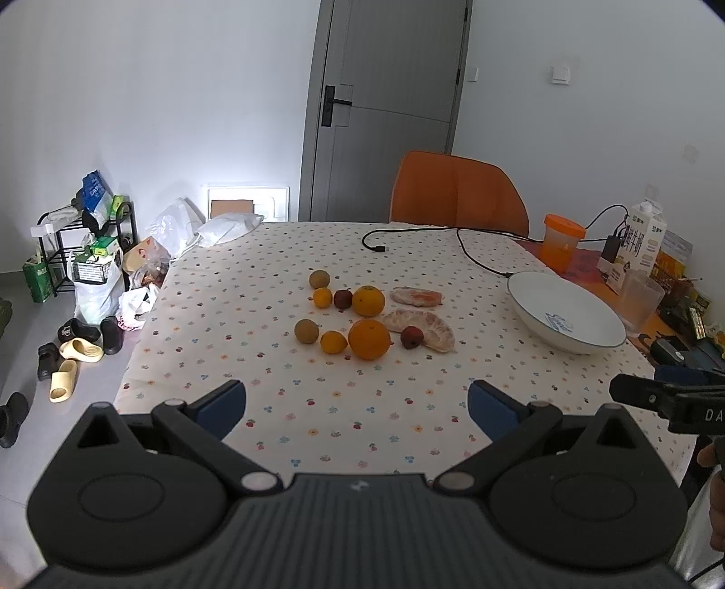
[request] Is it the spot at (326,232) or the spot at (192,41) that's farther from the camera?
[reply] The spot at (192,41).
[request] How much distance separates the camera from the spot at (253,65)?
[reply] Around 139 cm.
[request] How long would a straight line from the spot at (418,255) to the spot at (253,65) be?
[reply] Around 154 cm.
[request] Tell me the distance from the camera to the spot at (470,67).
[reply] Around 155 cm.
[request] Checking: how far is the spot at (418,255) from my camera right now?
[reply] Around 61 cm.
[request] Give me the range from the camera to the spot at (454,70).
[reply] Around 162 cm.
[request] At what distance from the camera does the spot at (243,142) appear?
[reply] Around 161 cm.
